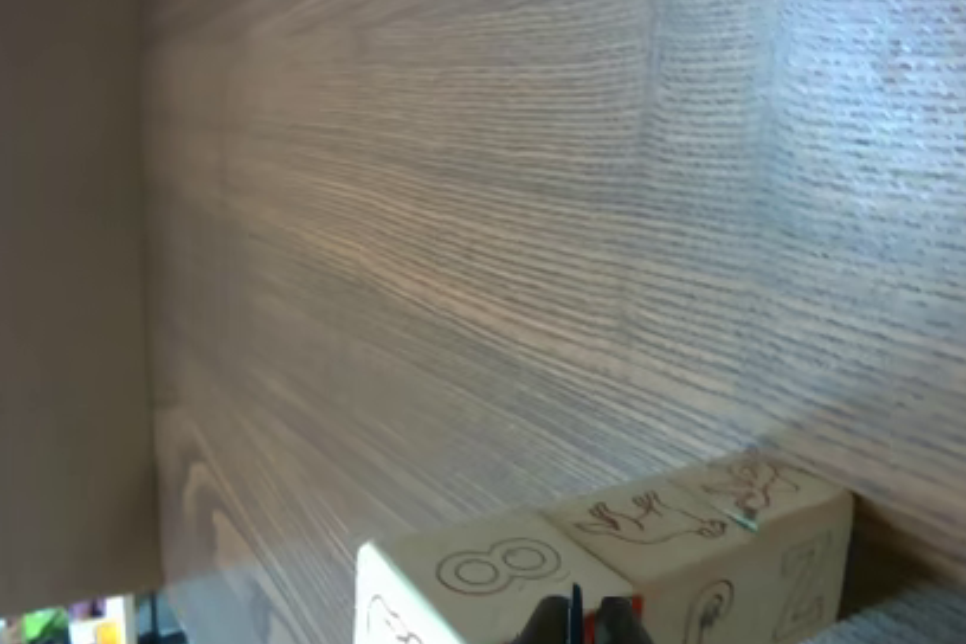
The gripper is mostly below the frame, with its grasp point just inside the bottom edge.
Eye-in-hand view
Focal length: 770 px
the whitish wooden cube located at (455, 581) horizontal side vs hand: Left
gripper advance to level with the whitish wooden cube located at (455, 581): 0.011 m
